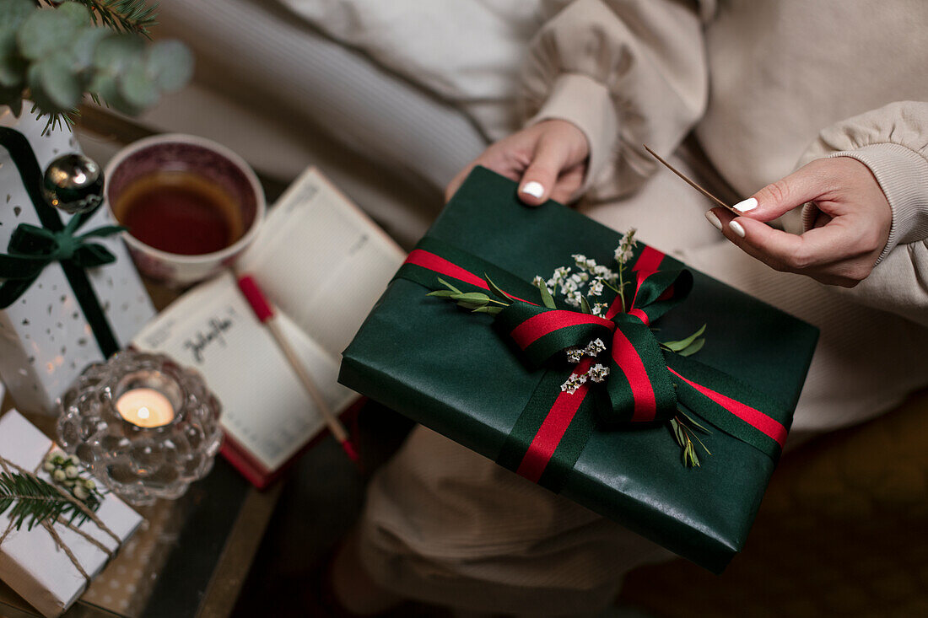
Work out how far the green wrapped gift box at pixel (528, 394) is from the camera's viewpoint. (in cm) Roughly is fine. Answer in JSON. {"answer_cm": 51}
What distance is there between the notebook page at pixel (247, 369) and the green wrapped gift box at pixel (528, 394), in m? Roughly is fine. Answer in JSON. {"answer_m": 0.30}
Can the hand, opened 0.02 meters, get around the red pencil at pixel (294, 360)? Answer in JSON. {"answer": true}
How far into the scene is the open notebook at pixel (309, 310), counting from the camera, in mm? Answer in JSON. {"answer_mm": 764}
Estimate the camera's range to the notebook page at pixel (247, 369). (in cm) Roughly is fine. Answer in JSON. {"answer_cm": 72}
